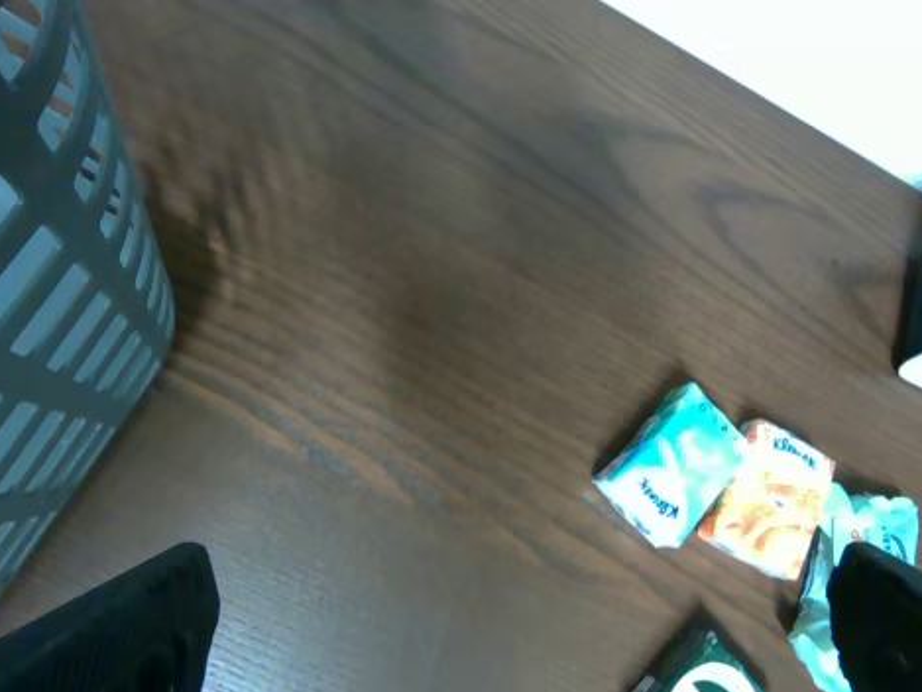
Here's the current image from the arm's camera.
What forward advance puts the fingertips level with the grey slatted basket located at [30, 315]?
around 83 millimeters
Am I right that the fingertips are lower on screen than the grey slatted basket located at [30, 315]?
yes
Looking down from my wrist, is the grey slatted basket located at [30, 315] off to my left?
yes
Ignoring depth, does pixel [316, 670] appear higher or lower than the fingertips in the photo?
lower
